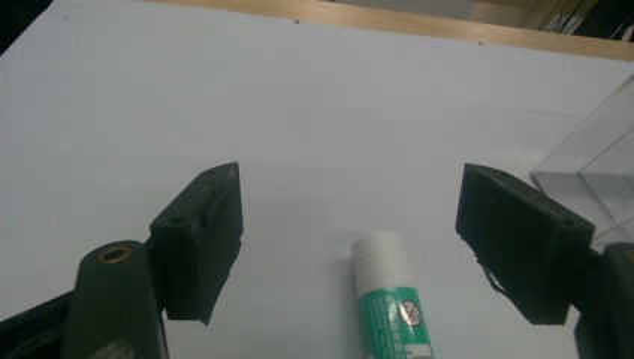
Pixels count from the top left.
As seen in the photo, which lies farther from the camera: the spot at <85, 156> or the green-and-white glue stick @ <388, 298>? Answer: The spot at <85, 156>
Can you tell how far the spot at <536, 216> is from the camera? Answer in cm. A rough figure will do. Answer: 7 cm
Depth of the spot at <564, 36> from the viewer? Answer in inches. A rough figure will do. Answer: 18 in
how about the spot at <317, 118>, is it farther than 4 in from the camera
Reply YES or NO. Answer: YES
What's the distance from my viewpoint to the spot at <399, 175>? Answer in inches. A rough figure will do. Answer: 8 in
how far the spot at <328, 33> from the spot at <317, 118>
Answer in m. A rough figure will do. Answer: 0.13 m
